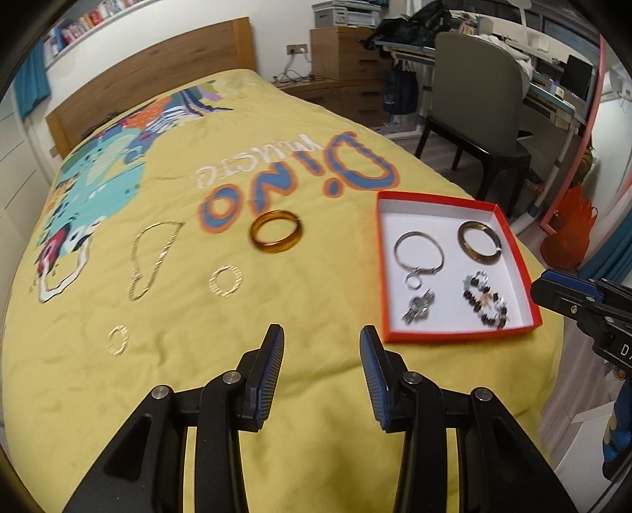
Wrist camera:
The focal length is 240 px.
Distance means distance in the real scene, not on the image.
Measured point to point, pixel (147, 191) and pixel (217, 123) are 39 cm apart.
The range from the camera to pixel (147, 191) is 43 cm.
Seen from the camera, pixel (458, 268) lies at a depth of 29 cm.
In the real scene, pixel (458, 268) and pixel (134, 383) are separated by 44 cm, point to point.
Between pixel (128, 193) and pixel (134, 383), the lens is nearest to pixel (134, 383).
